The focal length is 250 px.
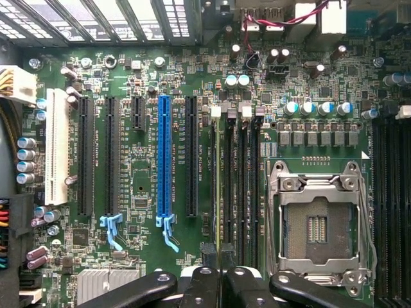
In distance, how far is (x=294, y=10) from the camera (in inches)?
6.79

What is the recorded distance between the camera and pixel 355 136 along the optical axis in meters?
0.191

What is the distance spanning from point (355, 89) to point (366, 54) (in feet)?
0.097

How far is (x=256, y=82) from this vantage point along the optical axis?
0.652ft

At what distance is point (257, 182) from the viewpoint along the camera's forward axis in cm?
19.5

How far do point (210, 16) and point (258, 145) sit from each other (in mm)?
102

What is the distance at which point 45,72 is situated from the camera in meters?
0.201

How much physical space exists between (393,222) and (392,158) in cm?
5.0

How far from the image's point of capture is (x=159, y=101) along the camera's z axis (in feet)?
0.626

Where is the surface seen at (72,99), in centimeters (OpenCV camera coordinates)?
(-10.0, -4.3, 19.0)

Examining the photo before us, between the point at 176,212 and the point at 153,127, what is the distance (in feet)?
0.226

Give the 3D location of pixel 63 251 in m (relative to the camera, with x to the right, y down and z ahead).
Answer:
(-0.112, 0.074, 0.197)

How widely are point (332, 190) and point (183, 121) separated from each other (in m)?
0.125

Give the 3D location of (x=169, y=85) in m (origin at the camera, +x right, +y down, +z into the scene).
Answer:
(-0.028, -0.056, 0.200)

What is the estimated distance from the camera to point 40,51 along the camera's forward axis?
7.94 inches

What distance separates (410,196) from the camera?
0.192 metres

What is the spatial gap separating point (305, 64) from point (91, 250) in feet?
0.729

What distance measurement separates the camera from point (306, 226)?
19.2cm
